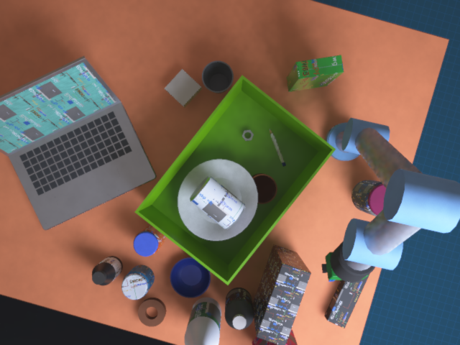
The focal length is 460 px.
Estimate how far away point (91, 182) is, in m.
1.176
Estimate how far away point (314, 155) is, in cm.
117.8
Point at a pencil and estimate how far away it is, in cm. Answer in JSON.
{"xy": [277, 148], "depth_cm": 117.0}
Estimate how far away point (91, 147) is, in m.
1.173
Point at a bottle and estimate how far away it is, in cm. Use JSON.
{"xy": [107, 270], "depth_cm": 109.3}
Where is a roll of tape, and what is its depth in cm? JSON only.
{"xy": [148, 318], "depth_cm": 117.5}
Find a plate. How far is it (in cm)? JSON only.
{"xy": [230, 181], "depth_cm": 112.5}
